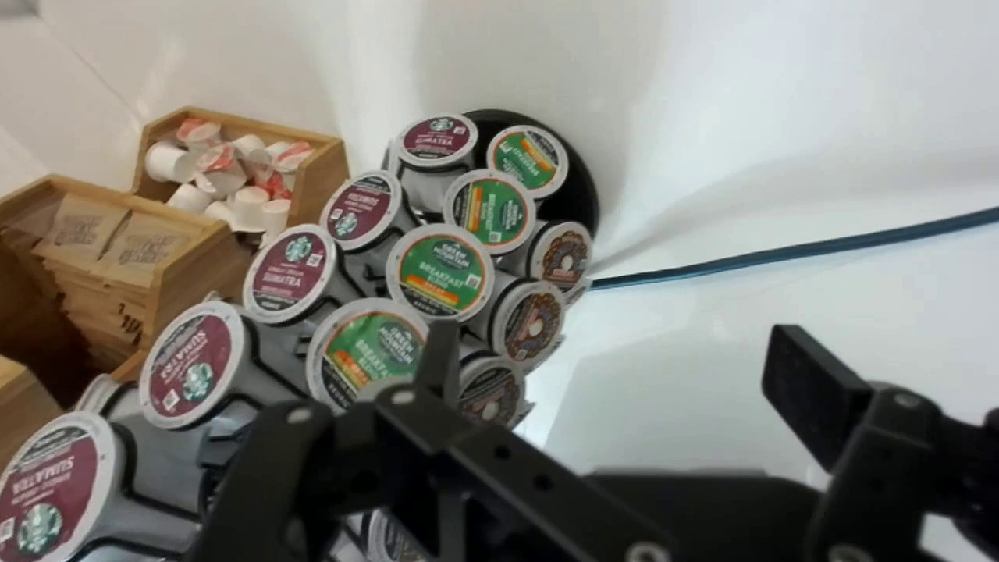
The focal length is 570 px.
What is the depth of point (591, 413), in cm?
56.3
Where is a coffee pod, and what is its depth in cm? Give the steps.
Position in the image: (439, 266)
Endpoints: (393, 247), (489, 295)
Span in the image = √((489 − 393)² + (295 − 247)²) = 107 px
Physical span ≈ 4.7 cm
Distance from the camera = focal length × physical span / span in the image = 570 × 4.7 / 107 = 25.0 cm
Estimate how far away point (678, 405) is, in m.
0.51
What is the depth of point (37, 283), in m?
0.43
